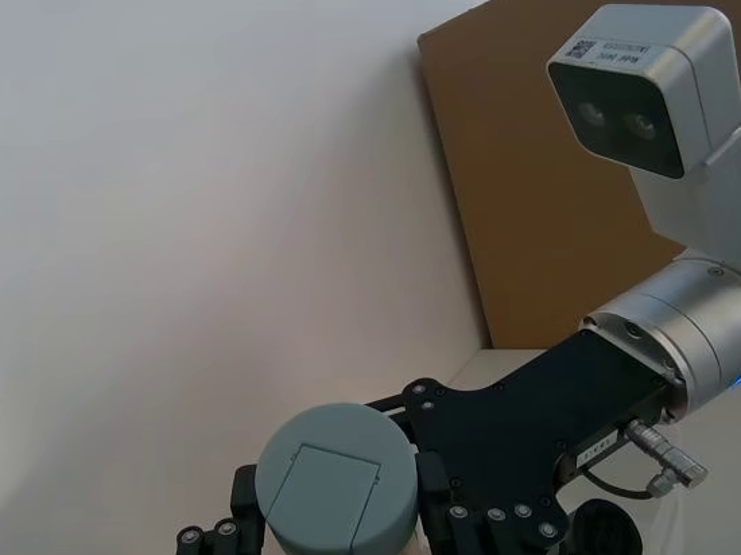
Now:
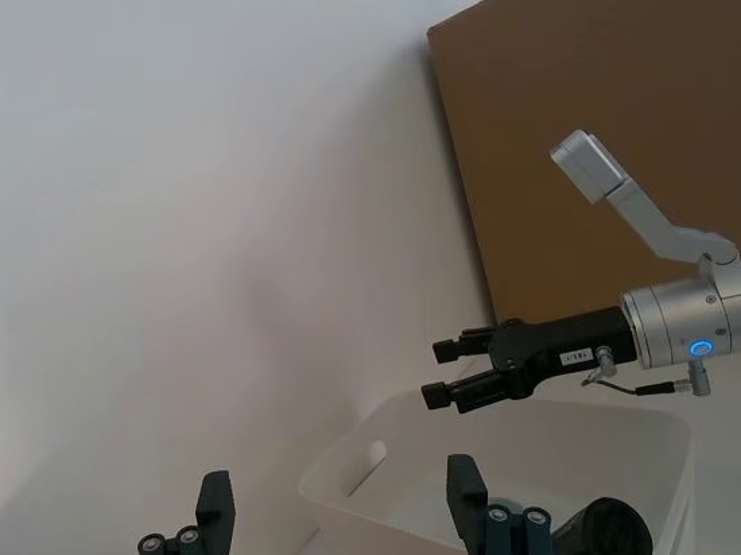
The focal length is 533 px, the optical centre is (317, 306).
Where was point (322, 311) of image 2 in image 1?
[315, 316]
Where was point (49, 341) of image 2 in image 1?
[42, 347]
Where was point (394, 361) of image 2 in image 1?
[386, 366]
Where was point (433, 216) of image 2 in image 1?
[424, 221]
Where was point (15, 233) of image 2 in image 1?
[9, 239]
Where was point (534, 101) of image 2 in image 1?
[523, 109]
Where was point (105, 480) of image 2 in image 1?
[99, 486]
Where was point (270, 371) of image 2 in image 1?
[263, 376]
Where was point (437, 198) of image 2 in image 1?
[428, 204]
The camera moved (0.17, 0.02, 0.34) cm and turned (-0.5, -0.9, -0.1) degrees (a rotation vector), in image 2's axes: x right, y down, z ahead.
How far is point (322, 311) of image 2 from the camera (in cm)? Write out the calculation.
Same point in image 1: (315, 316)
Lens distortion: small
Without the rotation = (315, 316) rotated by (0.5, 0.9, 0.1) degrees = (323, 311)
Disparity in x = 323 - 322 = 1 px, too small to triangulate
Estimated depth ~ 63.7 cm
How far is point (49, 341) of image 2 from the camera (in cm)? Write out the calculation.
Same point in image 1: (42, 347)
Lens distortion: small
Without the rotation = (42, 347) rotated by (0.5, 0.9, 0.1) degrees = (53, 342)
Disparity in x = 53 - 49 = 4 px, too small to triangulate
Estimated depth ~ 41.7 cm
